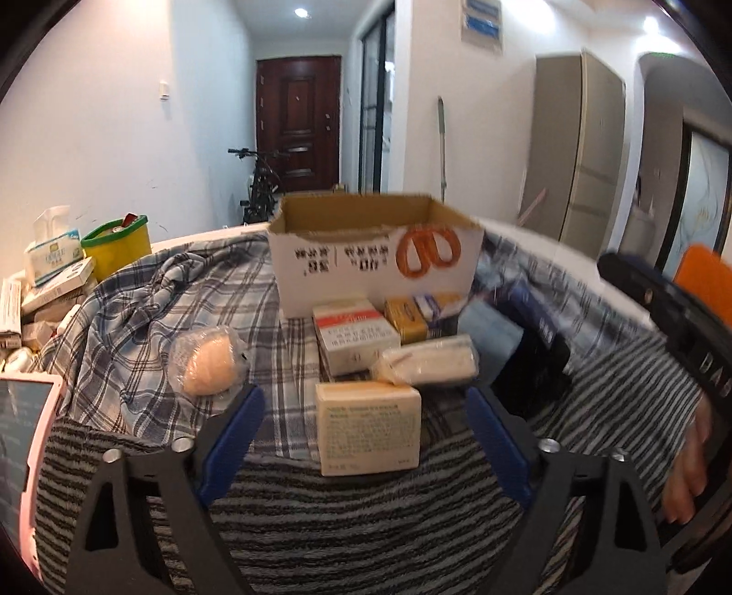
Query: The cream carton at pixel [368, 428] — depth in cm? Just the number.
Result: 12.9
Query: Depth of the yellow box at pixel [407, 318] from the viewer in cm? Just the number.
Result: 25.8
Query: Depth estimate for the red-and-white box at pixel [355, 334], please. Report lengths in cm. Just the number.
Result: 21.5
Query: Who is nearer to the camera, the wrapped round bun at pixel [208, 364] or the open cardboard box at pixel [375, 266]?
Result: wrapped round bun
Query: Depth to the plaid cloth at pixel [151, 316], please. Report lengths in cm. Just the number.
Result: 25.6
